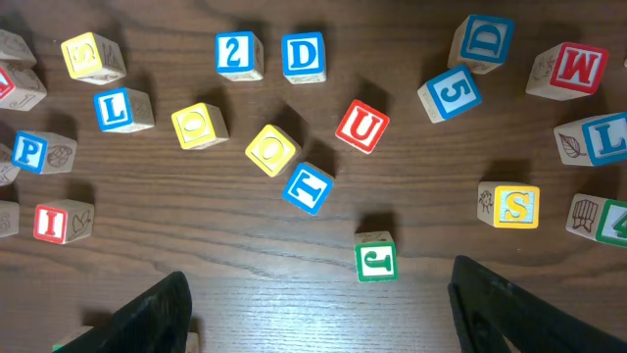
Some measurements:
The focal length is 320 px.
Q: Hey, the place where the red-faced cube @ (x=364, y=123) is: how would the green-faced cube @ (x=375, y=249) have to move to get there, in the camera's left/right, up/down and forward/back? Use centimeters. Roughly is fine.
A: Left by 1cm, then up by 9cm, then back by 1cm
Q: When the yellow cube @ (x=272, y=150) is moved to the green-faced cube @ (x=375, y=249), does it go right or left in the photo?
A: Right
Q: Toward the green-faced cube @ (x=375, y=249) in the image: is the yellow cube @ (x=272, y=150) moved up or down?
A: Down
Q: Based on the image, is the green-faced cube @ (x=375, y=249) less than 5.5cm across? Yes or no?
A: Yes
